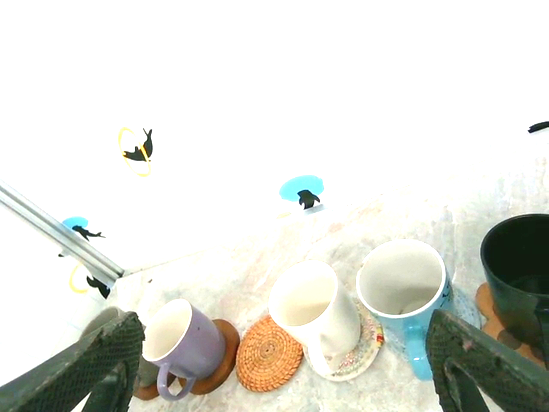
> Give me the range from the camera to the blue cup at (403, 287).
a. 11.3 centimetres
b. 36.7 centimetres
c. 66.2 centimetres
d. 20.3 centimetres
b. 36.7 centimetres
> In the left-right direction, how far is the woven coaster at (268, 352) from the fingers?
1.7 centimetres left.
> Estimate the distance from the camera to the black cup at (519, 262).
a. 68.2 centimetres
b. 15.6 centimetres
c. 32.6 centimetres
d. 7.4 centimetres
c. 32.6 centimetres
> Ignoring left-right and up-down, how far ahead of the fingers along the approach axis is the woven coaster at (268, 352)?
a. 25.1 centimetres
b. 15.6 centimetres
a. 25.1 centimetres
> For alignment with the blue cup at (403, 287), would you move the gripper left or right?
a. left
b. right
b. right
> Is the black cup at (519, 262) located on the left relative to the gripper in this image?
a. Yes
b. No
b. No
